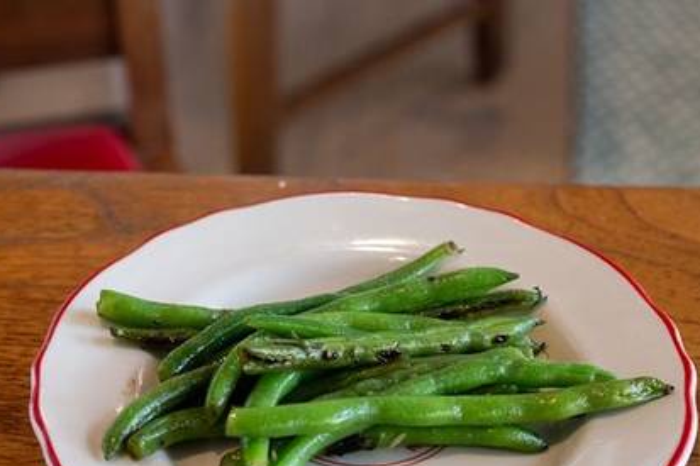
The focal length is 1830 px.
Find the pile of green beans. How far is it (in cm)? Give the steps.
Position in the image: (356, 373)
Opposite edges: (107, 429), (661, 383)
Size in the image = √((661 − 107)² + (429 − 383)²) = 556 px
Physical size ≈ 15.5 cm
Depth = focal length × physical size ÷ size in the image = 1830 × 15.5 ÷ 556 = 51.0 cm
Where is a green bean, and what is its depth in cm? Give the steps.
Position in the image: (443, 409)
Opposite edges: (226, 426), (670, 388)
Size in the image = √((670 − 226)² + (426 − 388)²) = 446 px
Physical size ≈ 12.1 cm
Depth = focal length × physical size ÷ size in the image = 1830 × 12.1 ÷ 446 = 49.6 cm
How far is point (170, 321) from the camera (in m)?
0.540
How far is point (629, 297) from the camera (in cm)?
55.3
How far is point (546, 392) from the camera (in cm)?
51.0
